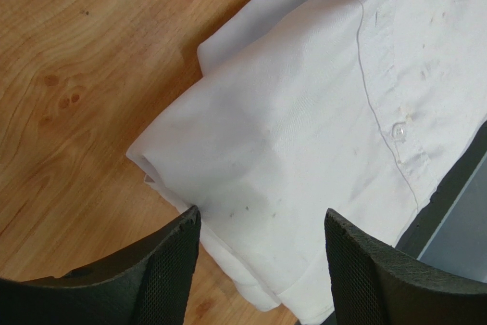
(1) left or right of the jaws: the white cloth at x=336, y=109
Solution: Right.
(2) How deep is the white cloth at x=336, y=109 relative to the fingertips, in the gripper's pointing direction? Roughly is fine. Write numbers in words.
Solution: Seven centimetres.
